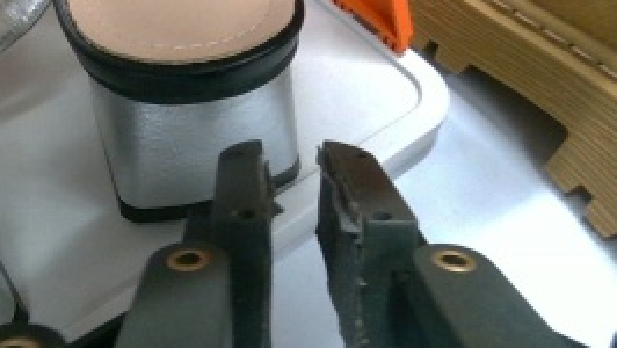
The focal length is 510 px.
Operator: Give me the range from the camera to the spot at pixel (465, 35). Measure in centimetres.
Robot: Depth: 17.7 centimetres.
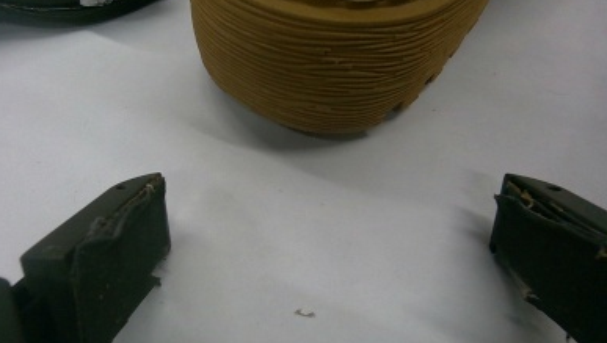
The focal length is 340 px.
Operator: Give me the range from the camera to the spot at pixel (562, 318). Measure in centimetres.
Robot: Depth: 6.9 centimetres.
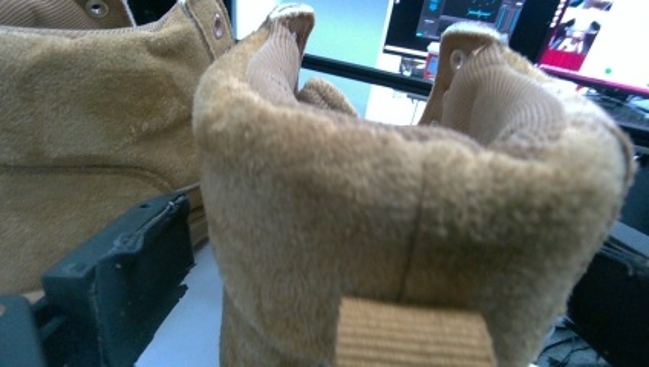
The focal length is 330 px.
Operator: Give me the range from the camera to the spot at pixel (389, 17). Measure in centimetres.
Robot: Depth: 136.3 centimetres.
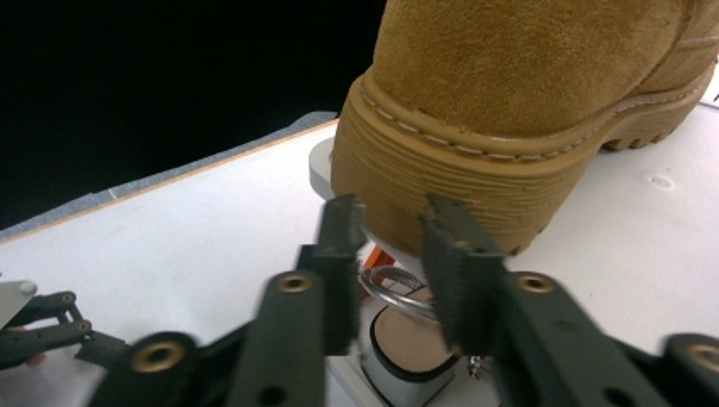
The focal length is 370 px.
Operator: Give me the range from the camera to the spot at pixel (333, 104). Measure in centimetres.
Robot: Depth: 153.6 centimetres.
